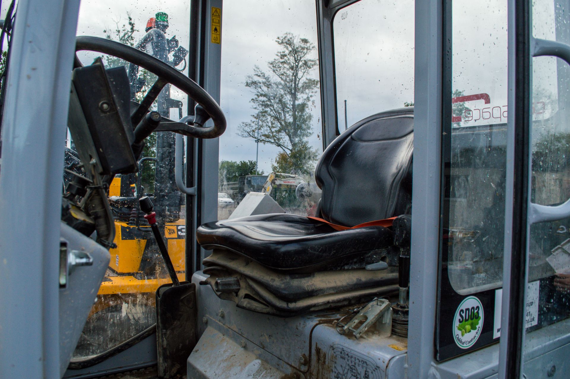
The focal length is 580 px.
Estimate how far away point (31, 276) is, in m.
0.829
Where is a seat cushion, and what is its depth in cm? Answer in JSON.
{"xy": [295, 242], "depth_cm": 127.7}
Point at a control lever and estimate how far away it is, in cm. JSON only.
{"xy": [402, 273], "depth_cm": 121.5}
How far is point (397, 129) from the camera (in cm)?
165.1
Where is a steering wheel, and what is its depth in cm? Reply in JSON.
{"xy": [159, 83], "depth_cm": 114.1}
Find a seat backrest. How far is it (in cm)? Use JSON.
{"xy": [369, 170], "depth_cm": 165.8}
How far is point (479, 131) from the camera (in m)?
1.071
